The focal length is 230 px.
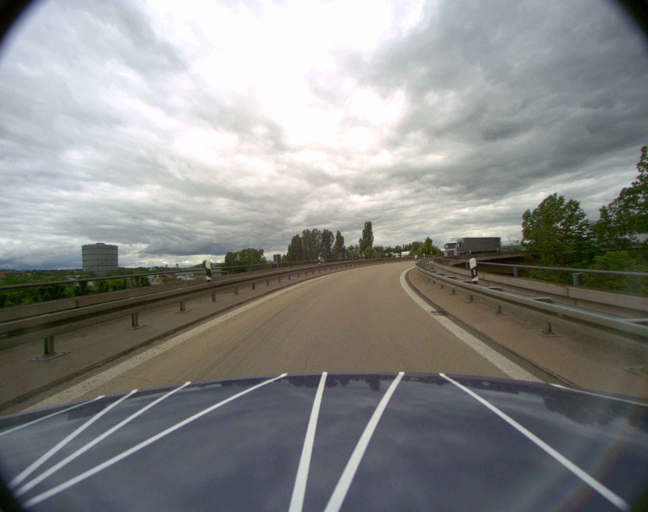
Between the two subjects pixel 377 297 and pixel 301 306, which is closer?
pixel 301 306

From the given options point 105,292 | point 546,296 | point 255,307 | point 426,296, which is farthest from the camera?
point 105,292

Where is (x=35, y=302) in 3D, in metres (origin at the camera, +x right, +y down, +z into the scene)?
(-38.34, 5.86, 30.07)

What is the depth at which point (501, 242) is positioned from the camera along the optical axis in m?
49.9

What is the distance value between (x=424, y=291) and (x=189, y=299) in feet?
27.7

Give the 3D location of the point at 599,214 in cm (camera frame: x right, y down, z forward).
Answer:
(5318, -855, 4411)

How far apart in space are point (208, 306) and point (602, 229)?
6855cm

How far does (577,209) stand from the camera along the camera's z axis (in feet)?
144

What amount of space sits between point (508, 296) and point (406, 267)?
1806cm

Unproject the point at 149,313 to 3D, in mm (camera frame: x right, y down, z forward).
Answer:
(-3587, 1119, 4636)

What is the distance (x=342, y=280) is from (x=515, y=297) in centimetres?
909

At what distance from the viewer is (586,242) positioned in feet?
138

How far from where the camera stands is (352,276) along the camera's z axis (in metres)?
16.4

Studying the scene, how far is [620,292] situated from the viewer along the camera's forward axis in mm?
28676

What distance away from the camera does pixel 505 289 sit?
256 inches

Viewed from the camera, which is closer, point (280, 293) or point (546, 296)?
point (546, 296)

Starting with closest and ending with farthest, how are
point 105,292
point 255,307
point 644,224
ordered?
point 255,307, point 644,224, point 105,292

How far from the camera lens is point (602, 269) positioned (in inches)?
1162

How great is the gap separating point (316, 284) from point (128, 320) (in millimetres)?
9257

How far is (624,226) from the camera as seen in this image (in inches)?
1623

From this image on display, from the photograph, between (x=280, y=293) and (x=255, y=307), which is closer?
(x=255, y=307)

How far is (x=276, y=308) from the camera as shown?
7284 millimetres

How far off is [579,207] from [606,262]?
21941mm
